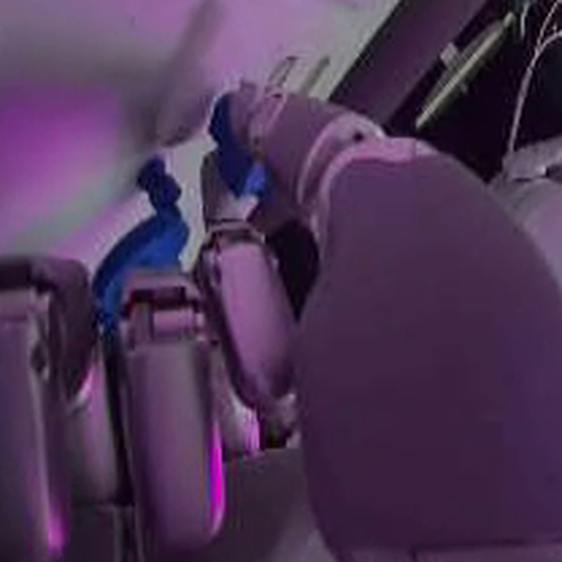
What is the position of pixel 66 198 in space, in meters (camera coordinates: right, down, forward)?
(-0.078, -0.022, 0.118)

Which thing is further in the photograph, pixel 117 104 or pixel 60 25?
pixel 117 104

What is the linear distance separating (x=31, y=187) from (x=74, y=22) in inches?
1.89

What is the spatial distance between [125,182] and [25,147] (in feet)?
0.189

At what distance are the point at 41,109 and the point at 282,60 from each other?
0.112 m

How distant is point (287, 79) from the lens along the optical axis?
177mm

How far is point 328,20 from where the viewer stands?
158 millimetres

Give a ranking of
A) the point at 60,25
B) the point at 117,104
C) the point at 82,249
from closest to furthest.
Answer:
the point at 60,25 → the point at 117,104 → the point at 82,249

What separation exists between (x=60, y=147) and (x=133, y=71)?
0.029 m

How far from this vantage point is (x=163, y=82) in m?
0.113

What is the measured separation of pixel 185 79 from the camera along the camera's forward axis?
0.396 ft

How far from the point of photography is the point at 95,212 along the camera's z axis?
0.139m

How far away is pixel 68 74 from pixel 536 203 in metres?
0.266

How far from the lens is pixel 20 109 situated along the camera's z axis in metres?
0.075

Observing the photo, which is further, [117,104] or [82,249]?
[82,249]

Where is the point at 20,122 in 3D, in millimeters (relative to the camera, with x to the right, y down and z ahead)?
(-69, -31, 78)

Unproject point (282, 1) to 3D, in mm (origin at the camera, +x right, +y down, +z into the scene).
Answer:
(-1, -85, 121)

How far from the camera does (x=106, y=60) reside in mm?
87

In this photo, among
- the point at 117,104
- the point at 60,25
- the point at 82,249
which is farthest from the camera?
the point at 82,249

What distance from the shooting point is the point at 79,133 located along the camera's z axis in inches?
3.94

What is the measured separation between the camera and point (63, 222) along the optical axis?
0.414 feet
